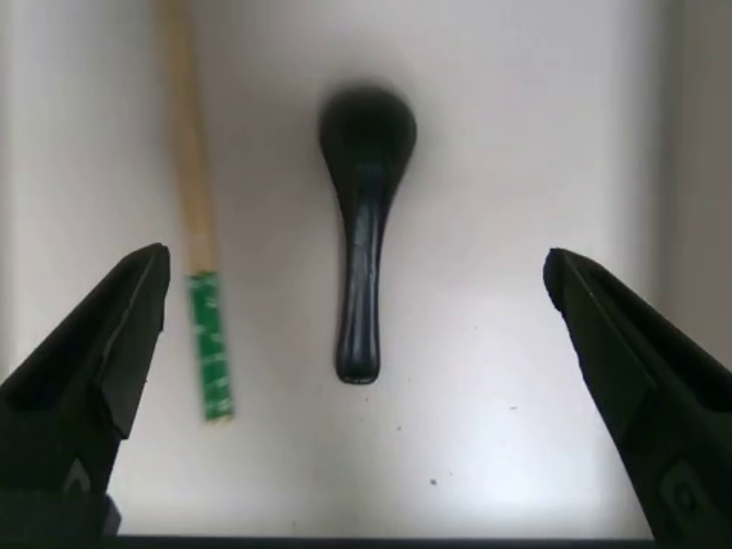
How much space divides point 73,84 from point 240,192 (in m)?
0.098

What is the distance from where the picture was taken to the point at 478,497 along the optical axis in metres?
0.271

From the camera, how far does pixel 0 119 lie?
8.95 inches

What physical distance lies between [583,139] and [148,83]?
0.222 metres

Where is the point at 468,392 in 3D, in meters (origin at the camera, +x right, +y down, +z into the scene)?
(0.054, 0.063, 0.270)

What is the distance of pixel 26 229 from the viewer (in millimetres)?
237

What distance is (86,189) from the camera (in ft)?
0.793

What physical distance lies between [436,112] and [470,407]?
0.511 feet

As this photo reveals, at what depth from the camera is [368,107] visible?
0.808 ft

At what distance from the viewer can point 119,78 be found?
239 millimetres

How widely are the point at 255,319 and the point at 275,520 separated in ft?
0.364

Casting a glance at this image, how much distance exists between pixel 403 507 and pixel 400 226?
151 millimetres

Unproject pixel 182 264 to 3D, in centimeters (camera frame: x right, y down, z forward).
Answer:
(-9.5, -0.5, 25.0)

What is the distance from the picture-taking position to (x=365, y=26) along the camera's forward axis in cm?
24.4

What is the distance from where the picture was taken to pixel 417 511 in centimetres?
27.0

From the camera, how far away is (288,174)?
0.257m

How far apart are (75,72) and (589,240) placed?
0.274m

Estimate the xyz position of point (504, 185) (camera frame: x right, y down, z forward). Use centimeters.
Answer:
(7.1, -4.6, 26.6)
